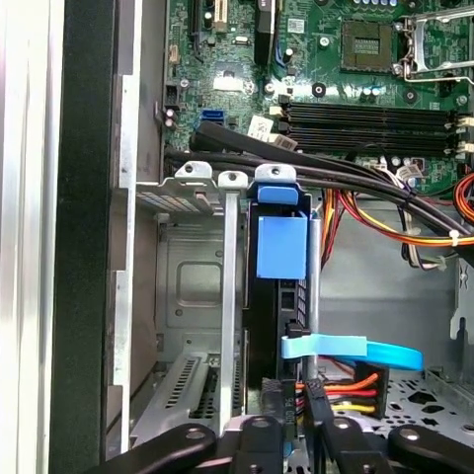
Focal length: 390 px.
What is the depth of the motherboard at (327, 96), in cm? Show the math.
True size ≈ 24.2 cm
Endpoints: (164, 96), (468, 96)
Size in pixels = 468 - 164 = 304 px
Distance = focal length · true size / size in pixels = 390 · 24.2 / 304 = 31.0 cm
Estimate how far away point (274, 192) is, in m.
0.161
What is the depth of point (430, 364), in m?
0.329
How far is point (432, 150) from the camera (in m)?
0.310
